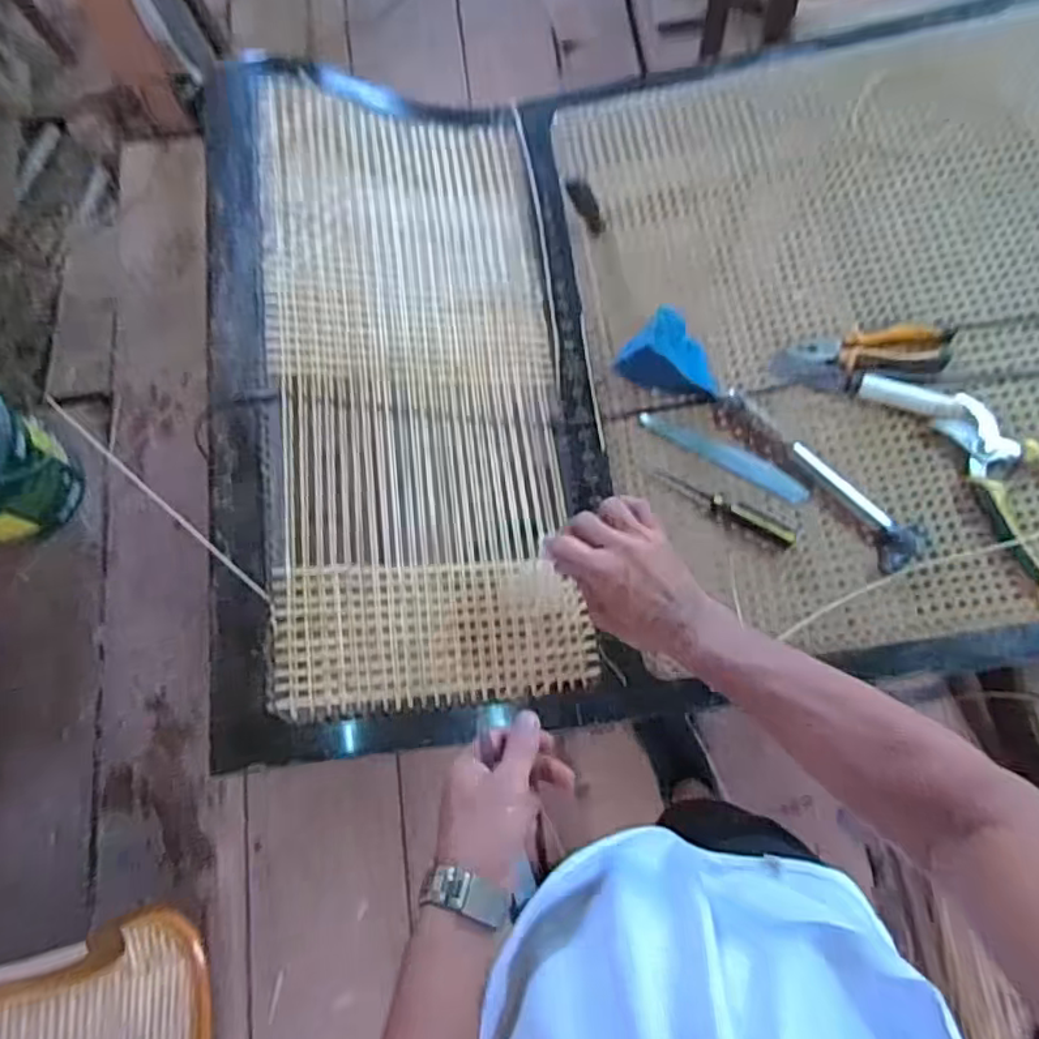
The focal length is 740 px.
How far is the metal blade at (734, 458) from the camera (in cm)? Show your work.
Opposite edges: (641, 413), (810, 498)
Real span parallel to the image plane ≈ 19.5 cm
Apparent span = √((810 − 641)² + (498 − 413)²) = 189 px
Depth = focal length × real span ÷ apparent span = 740 × 19.5 ÷ 189 = 76.3 cm
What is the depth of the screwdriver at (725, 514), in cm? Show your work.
Opposite edges: (653, 473), (796, 542)
Real span parallel to the image plane ≈ 15.8 cm
Apparent span = √((796 − 653)² + (542 − 473)²) = 159 px
Depth = focal length × real span ÷ apparent span = 740 × 15.8 ÷ 159 = 73.5 cm
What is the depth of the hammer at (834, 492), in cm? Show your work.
Opposite edges: (724, 391), (909, 562)
Real span parallel to the image plane ≈ 25.0 cm
Apparent span = √((909 − 724)² + (562 − 391)²) = 252 px
Depth = focal length × real span ÷ apparent span = 740 × 25.0 ÷ 252 = 73.4 cm
